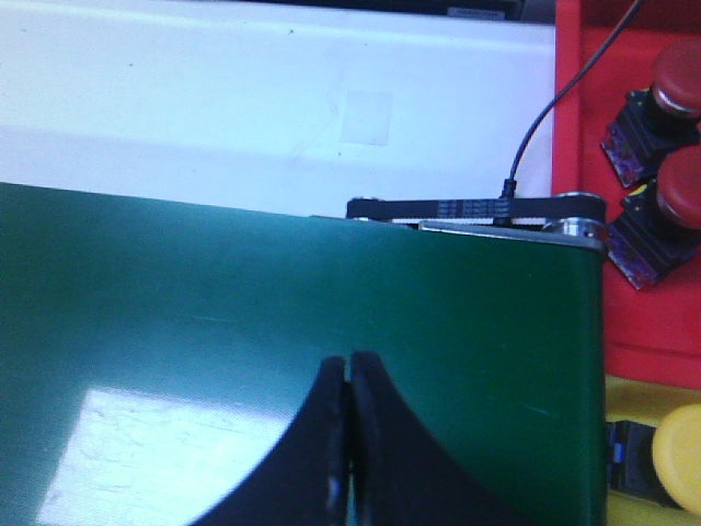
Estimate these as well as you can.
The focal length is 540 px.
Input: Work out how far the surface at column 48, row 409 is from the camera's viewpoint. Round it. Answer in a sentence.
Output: The surface at column 48, row 409 has a depth from the camera of 0.22m.
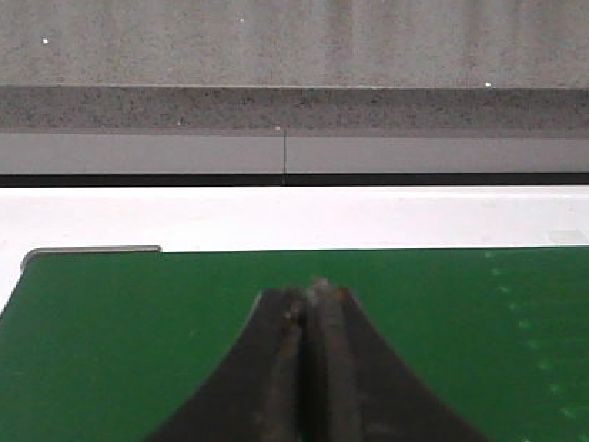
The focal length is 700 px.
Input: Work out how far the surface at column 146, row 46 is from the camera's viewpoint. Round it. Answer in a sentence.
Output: The surface at column 146, row 46 has a depth from the camera of 0.65m.
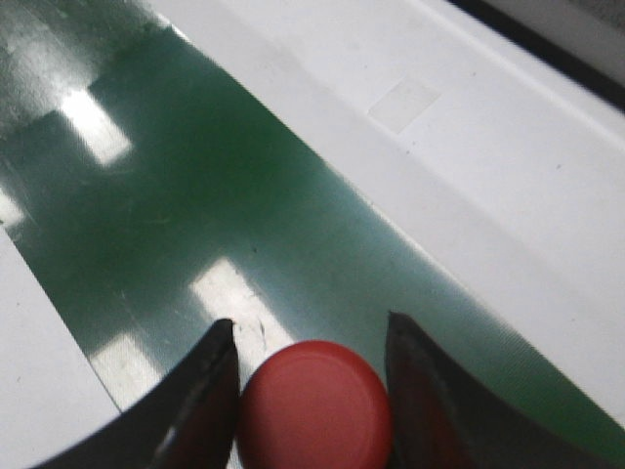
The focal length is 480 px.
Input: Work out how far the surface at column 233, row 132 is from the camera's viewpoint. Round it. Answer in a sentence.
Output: The surface at column 233, row 132 has a depth from the camera of 0.27m.
